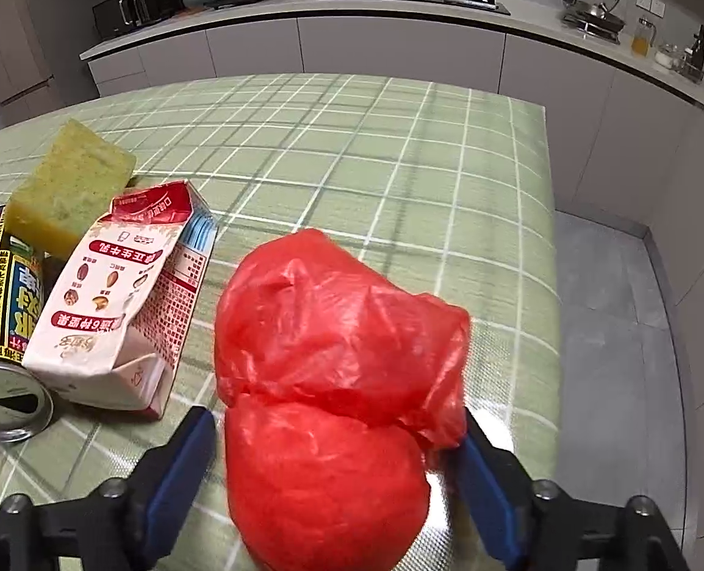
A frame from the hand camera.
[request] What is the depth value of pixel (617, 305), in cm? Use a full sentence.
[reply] The estimated depth of pixel (617, 305) from the camera is 118.3 centimeters.
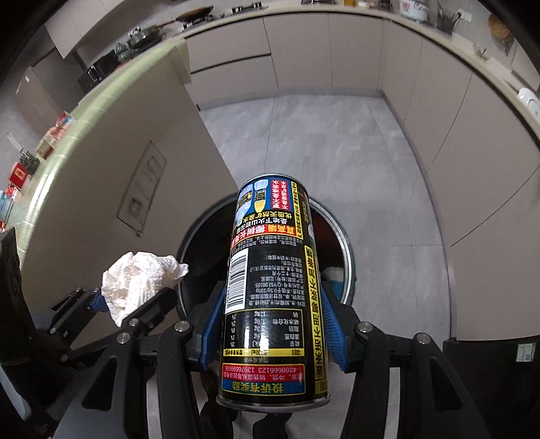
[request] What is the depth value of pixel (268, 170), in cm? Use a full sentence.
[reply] The estimated depth of pixel (268, 170) from the camera is 115.0 centimeters.
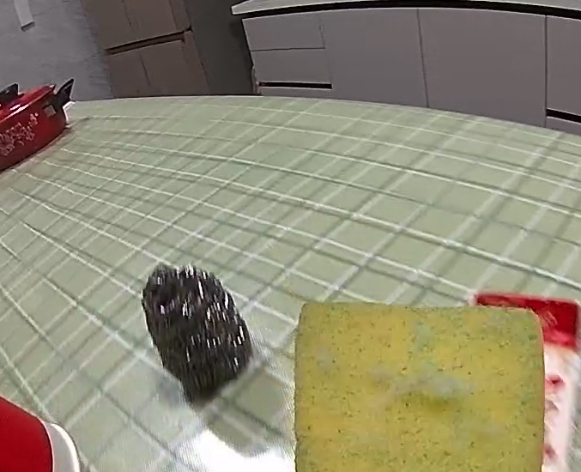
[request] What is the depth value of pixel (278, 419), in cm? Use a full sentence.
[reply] The estimated depth of pixel (278, 419) from the camera is 23.4 centimeters.
